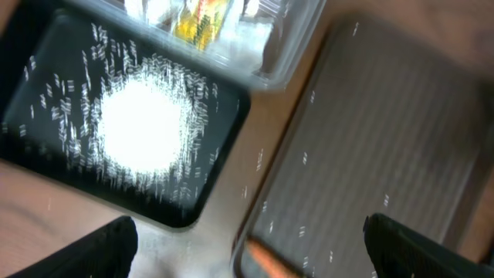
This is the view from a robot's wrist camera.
[request] By how much should the gripper move forward to bring its tips level with the black tray located at (49, 33)? Tell me briefly.
[reply] Close to 25.6 centimeters.
[request] To have my jaws aim straight at the black tray located at (49, 33), which way in my camera view: up or down? Tell me briefly.
[reply] Up, in its own frame.
[request] What's the sideways correction so the jaws line up with the black tray located at (49, 33)? Tell me briefly.
[reply] Maybe 24.3 centimeters to the left.
